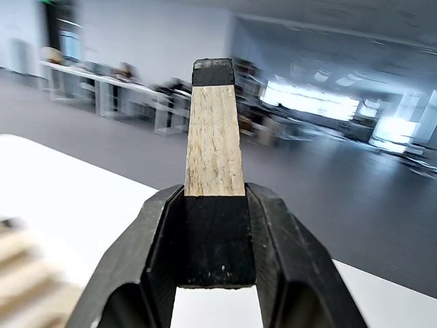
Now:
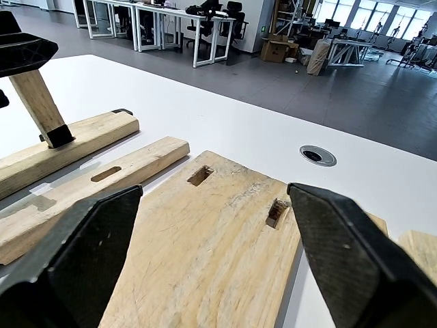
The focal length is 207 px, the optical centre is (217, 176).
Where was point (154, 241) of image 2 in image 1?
out of view
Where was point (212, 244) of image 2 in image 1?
out of view
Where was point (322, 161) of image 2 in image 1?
hidden
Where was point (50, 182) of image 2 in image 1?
out of view
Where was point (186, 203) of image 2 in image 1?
out of view
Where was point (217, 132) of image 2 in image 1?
hidden
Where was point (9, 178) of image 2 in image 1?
out of view
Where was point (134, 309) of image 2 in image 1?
out of view
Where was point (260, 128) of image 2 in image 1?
hidden
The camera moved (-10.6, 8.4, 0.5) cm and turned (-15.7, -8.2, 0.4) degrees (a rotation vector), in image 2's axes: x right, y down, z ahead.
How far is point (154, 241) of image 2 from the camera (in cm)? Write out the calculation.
Same point in image 1: out of view, so can't triangulate
Depth ≈ 15.6 cm
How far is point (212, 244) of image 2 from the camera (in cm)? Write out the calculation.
Same point in image 1: out of view, so can't triangulate
Depth ≈ 16.0 cm
